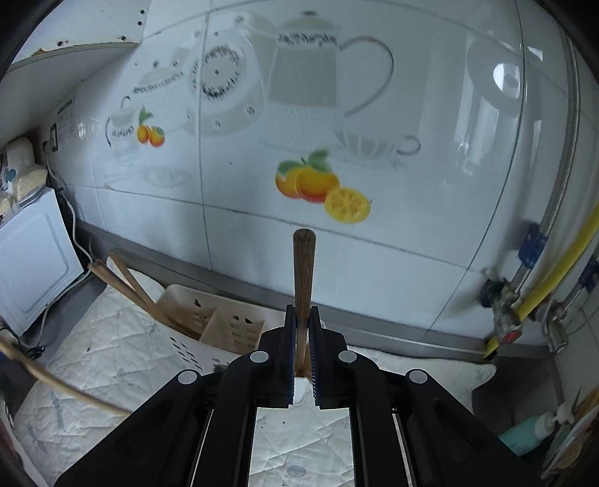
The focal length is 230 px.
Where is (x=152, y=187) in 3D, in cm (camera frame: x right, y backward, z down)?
(-21.8, -28.4, -10.0)

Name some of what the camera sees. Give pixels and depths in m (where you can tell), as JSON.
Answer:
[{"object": "darker chopstick", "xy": [303, 274]}, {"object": "white utensil holder", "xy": [210, 330], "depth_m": 0.246}]

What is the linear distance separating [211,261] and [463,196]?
33.1 cm

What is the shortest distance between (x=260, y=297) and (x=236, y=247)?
0.245ft

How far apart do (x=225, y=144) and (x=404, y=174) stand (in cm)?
18.5

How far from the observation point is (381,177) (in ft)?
0.643

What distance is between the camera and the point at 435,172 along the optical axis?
0.573ft

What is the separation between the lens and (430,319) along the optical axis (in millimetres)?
266

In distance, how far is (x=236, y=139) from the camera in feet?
0.702

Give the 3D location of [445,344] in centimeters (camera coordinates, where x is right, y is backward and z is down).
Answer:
(20.7, -25.9, 12.7)

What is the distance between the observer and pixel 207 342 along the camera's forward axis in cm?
23.6

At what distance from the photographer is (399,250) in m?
0.229

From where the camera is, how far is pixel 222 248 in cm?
30.4

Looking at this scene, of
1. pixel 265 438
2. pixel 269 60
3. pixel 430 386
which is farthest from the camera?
pixel 265 438

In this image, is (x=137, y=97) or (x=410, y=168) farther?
(x=137, y=97)

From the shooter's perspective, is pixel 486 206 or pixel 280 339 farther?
pixel 486 206

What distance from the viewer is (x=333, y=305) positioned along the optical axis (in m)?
0.301

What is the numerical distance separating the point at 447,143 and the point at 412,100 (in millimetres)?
49
